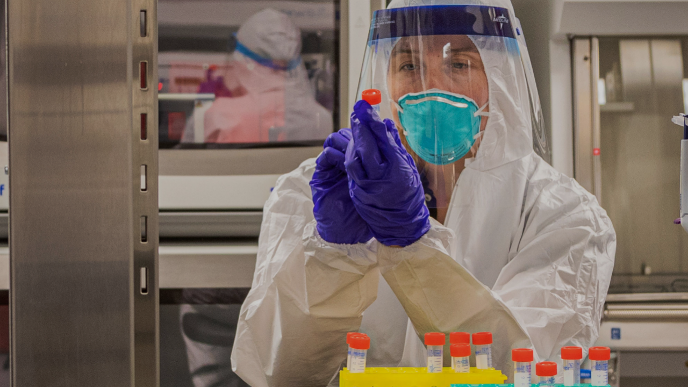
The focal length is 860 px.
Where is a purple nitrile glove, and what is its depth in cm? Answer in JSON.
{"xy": [385, 180], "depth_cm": 102.5}
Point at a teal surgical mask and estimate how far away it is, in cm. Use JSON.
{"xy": [439, 124], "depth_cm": 124.4}
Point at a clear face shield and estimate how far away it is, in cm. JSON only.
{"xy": [444, 83], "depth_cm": 125.0}
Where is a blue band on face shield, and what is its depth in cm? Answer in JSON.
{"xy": [441, 21], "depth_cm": 124.8}
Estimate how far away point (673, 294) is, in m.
1.823
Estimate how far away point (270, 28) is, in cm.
173.7
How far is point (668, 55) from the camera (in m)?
1.843
